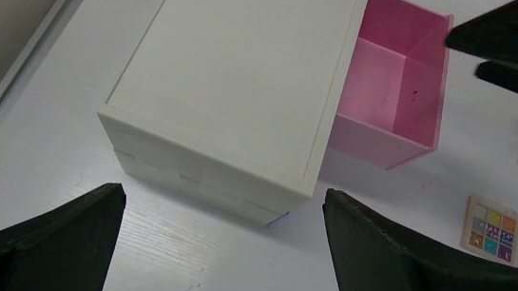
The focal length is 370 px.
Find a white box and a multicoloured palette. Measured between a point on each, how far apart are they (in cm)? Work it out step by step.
White box: at (219, 111), depth ≈ 28.3 cm
Multicoloured palette: at (493, 226), depth ≈ 46.4 cm
Difference across the image ≈ 35.8 cm
Depth difference = 46.4 - 28.3 = 18.1 cm
Distance = √(difference across the image² + depth difference²) = √(35.8² + 18.1²) = 40.1 cm
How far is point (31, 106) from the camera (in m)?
0.429
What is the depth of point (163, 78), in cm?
28.5
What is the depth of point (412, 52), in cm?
41.0
